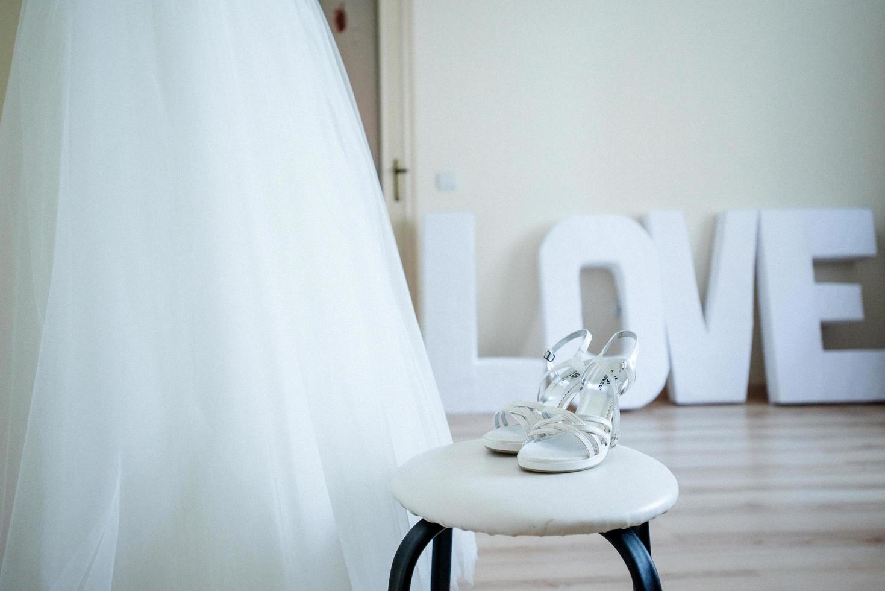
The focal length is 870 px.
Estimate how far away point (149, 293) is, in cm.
107.8
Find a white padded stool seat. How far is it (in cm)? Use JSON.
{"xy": [532, 496], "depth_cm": 92.7}
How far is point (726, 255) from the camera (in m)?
3.226
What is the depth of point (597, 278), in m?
3.395
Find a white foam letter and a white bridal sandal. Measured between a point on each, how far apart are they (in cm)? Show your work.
White foam letter: pixel (722, 313), depth ≈ 320.3 cm
White bridal sandal: pixel (588, 421), depth ≈ 110.5 cm
Offset in the image plane ≈ 84.8 cm
Depth offset = 320.3 - 110.5 = 209.8 cm
Total distance = √(offset in the image plane² + depth offset²) = √(84.8² + 209.8²) = 226.3 cm
